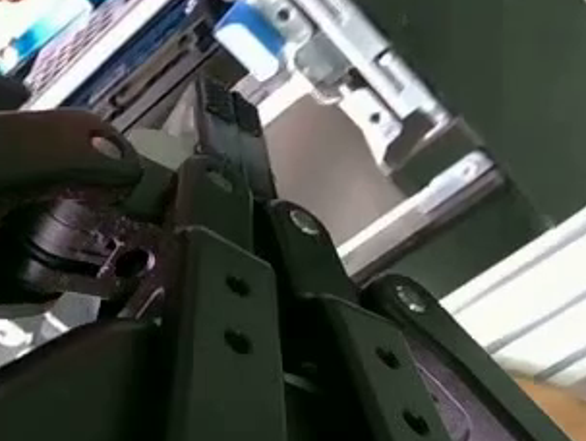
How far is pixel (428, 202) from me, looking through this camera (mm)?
199 millimeters

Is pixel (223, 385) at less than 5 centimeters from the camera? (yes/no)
no

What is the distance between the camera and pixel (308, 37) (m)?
0.180 meters

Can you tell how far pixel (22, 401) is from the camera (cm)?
7.0 centimeters

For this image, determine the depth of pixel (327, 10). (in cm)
16.7 centimeters

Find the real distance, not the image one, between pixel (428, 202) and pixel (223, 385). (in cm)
12.9 centimeters

